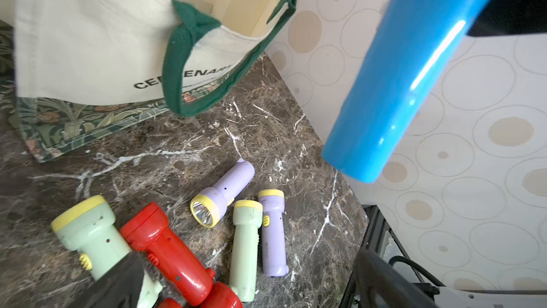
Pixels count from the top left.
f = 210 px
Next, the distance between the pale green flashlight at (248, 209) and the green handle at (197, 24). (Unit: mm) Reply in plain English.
The actual distance between the pale green flashlight at (248, 209) and the green handle at (197, 24) is close to 246 millimetres.
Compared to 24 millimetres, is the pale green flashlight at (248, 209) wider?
yes
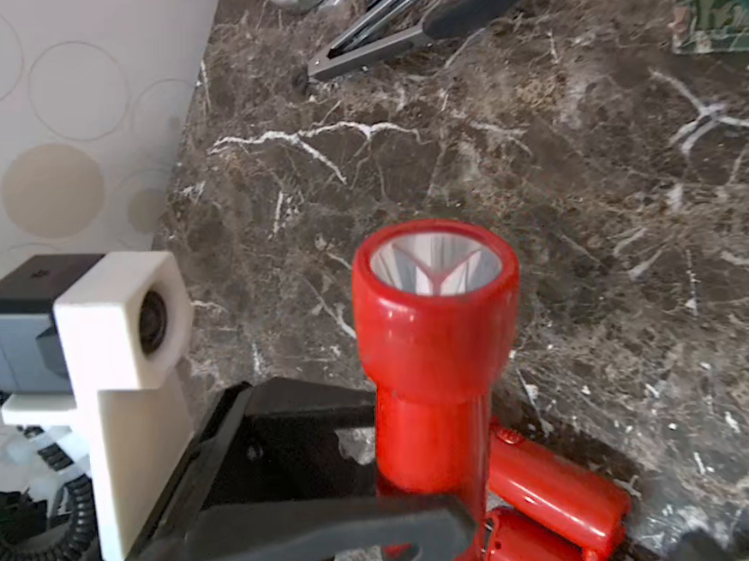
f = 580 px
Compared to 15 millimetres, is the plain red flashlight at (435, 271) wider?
yes
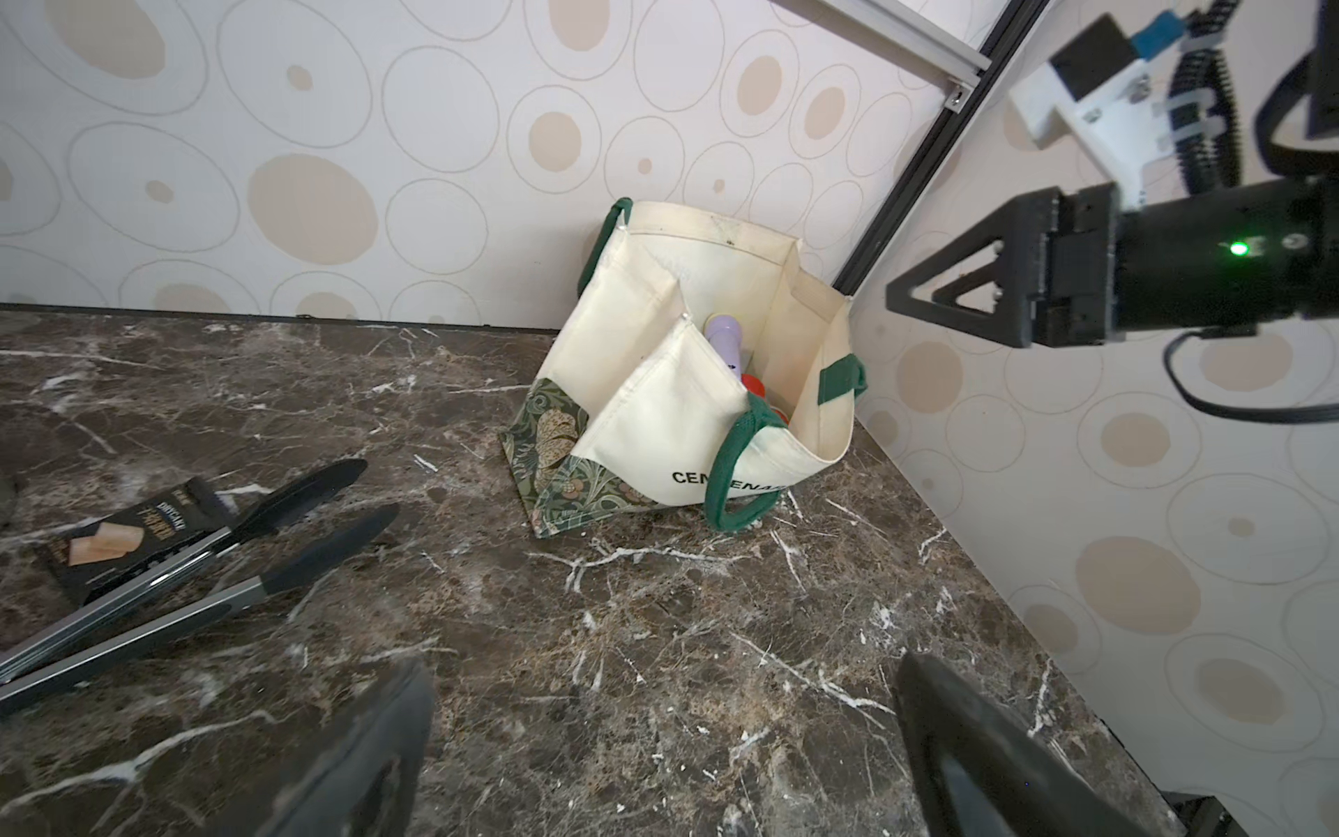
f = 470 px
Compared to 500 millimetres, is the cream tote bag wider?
no
